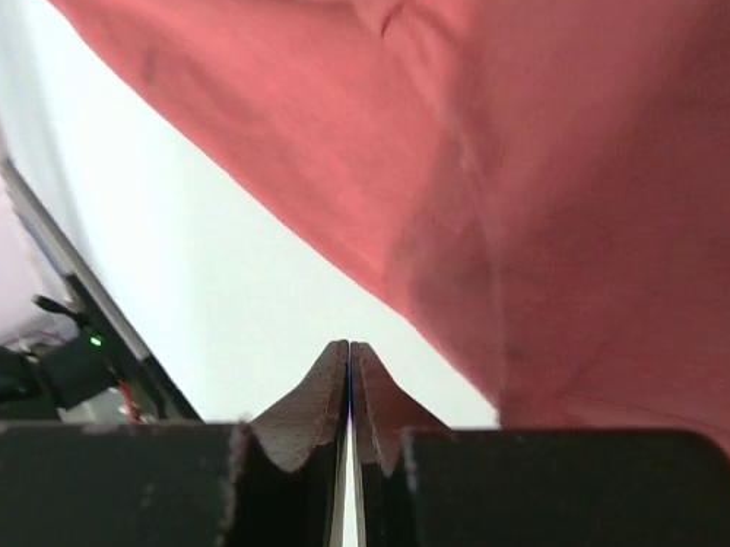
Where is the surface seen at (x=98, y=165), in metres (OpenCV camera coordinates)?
(-0.191, -0.077, 0.399)

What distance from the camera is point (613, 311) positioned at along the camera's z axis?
13.2cm

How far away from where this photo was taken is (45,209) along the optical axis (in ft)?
2.151

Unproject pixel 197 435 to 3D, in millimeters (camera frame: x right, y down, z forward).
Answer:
(-11, 10, 36)

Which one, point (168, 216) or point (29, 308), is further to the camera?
point (29, 308)

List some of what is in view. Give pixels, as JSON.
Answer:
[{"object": "shirt", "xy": [580, 130]}]

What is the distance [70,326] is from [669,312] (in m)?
0.593

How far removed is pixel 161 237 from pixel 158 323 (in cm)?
12.4

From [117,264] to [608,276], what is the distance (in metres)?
0.440

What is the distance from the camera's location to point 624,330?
0.133m

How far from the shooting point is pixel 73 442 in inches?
1.42

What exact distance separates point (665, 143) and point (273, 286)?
0.194 meters

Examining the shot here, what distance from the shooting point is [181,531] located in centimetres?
3.2

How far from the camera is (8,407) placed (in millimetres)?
489

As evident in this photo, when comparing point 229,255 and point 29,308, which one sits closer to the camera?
point 229,255

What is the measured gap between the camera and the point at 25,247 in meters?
0.789

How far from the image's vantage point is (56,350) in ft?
1.745

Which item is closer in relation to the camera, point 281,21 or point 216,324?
point 281,21
